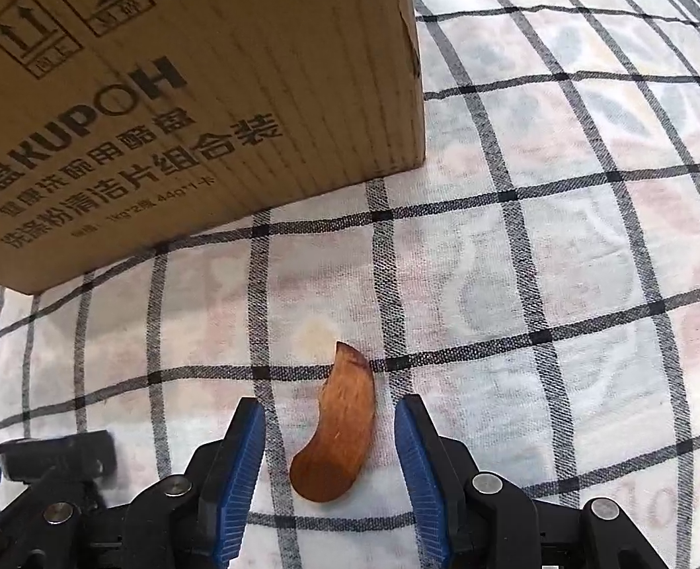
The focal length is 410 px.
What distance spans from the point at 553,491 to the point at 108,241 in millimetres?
206

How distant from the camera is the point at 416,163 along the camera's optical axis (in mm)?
159

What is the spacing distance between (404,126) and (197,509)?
127 millimetres

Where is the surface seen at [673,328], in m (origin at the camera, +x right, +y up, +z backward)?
(0.129, -0.015, -0.123)

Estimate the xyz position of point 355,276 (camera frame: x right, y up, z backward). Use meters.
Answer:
(0.002, 0.003, -0.155)

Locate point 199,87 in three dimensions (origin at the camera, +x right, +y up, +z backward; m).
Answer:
(-0.040, 0.054, -0.096)

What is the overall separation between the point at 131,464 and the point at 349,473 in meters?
0.102

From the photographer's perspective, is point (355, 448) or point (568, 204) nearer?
point (355, 448)

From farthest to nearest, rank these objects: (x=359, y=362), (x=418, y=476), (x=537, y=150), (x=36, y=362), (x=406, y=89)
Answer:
(x=36, y=362) > (x=537, y=150) > (x=359, y=362) > (x=406, y=89) > (x=418, y=476)

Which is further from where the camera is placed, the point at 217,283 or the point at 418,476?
the point at 217,283

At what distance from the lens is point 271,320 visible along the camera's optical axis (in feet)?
0.513

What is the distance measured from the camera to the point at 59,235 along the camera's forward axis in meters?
0.142

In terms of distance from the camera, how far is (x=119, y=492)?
0.146 meters

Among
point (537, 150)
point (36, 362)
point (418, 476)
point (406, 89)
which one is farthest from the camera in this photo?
point (36, 362)

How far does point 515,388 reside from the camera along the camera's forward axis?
131 mm

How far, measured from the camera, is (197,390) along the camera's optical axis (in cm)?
15.4

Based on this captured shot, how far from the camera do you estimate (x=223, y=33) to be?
8.1 centimetres

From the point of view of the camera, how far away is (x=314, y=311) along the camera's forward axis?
154 millimetres

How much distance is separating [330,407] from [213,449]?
1.96 inches

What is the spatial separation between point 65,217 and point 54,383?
0.099m

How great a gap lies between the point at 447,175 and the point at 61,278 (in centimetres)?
20.1

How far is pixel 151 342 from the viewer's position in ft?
0.542

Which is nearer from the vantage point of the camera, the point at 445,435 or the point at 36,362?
the point at 445,435
